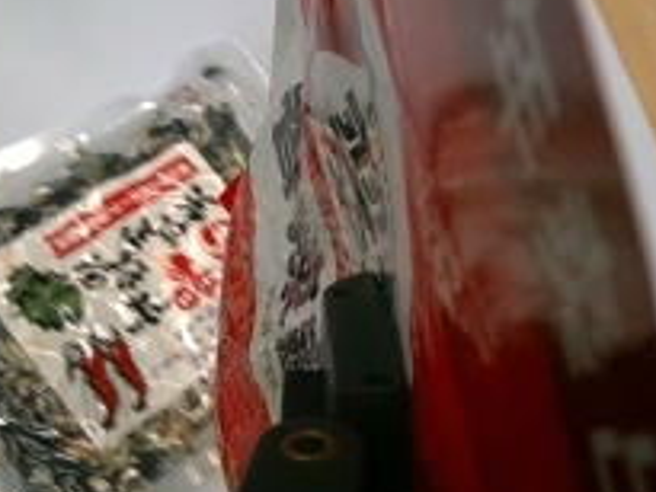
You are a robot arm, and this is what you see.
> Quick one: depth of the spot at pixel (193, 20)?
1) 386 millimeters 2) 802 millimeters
1)
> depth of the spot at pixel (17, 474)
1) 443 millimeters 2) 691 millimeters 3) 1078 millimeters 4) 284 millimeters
4)
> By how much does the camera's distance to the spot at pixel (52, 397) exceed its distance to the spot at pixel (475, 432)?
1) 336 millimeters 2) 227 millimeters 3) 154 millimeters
2)
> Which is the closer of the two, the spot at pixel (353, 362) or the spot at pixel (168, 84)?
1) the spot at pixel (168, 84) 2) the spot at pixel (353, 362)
2)
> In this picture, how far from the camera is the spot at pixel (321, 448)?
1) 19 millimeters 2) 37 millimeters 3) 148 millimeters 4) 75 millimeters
4)
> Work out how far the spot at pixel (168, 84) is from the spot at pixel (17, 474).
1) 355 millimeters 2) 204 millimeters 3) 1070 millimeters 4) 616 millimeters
2)
